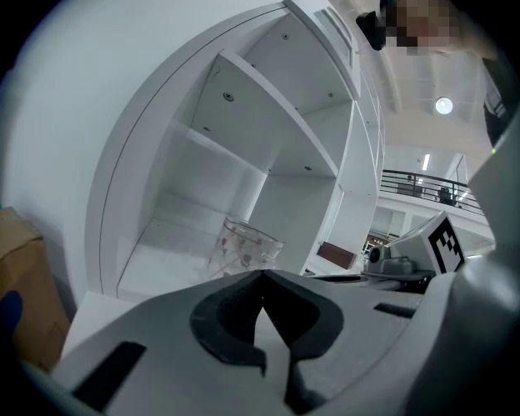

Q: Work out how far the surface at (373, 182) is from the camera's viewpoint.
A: 21.2 in
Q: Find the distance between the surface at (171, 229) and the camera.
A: 9.7 in
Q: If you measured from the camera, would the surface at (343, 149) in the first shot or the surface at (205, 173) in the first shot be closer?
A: the surface at (343, 149) in the first shot
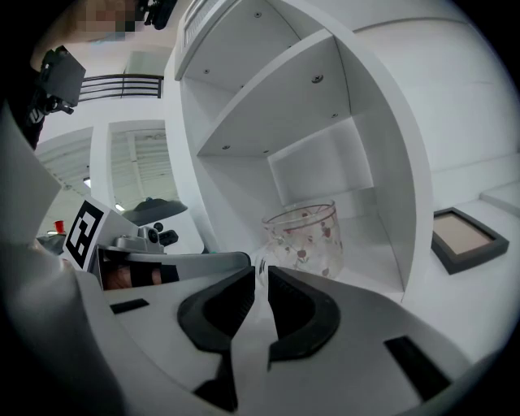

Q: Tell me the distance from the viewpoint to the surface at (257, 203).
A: 12.2 in
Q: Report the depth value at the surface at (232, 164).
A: 10.6 in
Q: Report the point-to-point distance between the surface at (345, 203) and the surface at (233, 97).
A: 17.6 in
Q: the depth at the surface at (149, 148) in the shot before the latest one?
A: 3.1 in
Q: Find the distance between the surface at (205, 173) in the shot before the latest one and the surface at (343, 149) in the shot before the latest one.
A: 13.3 in
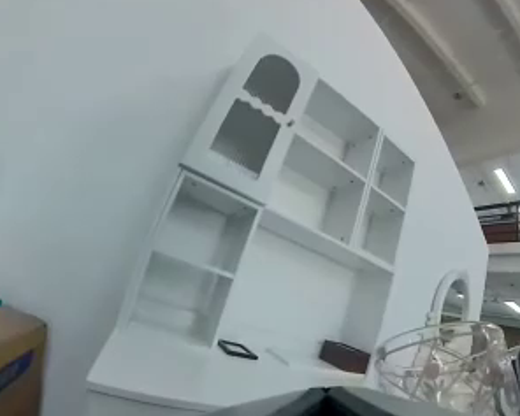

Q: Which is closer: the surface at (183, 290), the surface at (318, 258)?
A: the surface at (183, 290)
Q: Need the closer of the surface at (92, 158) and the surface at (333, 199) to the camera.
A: the surface at (92, 158)
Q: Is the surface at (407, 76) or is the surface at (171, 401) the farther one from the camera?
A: the surface at (407, 76)
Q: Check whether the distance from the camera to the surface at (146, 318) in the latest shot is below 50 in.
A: yes
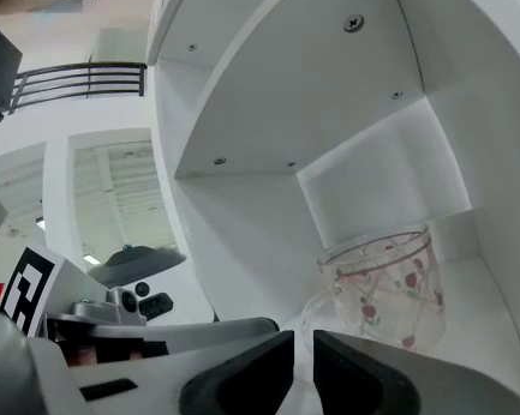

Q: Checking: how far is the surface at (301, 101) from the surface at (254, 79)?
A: 2.2 in
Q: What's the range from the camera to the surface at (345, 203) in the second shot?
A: 10.7 in
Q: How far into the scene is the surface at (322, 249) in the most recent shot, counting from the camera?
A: 13.1 in
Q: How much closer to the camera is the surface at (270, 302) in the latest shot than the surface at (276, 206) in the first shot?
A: 3.7 in
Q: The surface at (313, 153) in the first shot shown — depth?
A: 7.3 in
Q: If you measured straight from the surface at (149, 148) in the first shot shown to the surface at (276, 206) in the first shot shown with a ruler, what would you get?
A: 11.0 in
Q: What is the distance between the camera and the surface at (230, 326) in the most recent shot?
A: 3.3 in
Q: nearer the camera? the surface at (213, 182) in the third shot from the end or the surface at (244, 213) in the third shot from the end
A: the surface at (213, 182) in the third shot from the end
